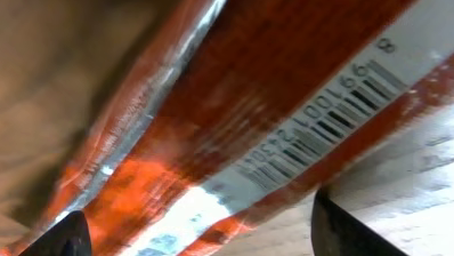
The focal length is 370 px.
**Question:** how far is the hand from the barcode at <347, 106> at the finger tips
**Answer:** approximately 5.1 centimetres

